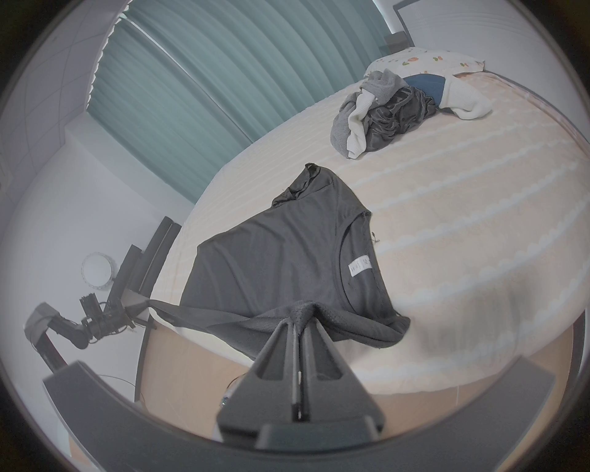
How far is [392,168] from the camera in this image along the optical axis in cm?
26.7

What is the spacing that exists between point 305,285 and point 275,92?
1676 millimetres

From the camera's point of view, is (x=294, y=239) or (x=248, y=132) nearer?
(x=294, y=239)

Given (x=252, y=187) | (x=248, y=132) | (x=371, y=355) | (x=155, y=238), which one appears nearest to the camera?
(x=371, y=355)

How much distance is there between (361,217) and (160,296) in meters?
0.957

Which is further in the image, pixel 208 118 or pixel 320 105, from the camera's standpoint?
pixel 208 118

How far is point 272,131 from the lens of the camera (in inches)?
44.86

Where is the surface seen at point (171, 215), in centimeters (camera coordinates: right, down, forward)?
(-194.4, -32.3, 212.7)

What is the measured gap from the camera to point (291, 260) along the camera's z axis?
285 millimetres

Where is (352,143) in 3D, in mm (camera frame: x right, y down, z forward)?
(133, -212, 324)

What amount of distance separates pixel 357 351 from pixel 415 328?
71 mm

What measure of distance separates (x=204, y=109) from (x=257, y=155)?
1177 millimetres

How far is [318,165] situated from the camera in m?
0.393

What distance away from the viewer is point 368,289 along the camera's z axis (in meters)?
0.182

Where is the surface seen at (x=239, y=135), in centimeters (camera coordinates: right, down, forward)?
(-59.9, -110.8, 151.5)

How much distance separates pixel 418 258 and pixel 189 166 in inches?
100.02

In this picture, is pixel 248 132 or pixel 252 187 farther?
pixel 248 132

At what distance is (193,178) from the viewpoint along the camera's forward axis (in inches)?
79.95

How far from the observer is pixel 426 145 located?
24.3cm

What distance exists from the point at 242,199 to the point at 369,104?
522 mm

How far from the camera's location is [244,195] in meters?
0.622

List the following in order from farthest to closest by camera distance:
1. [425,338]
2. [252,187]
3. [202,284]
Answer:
[252,187] → [202,284] → [425,338]

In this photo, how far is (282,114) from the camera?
4.331 ft
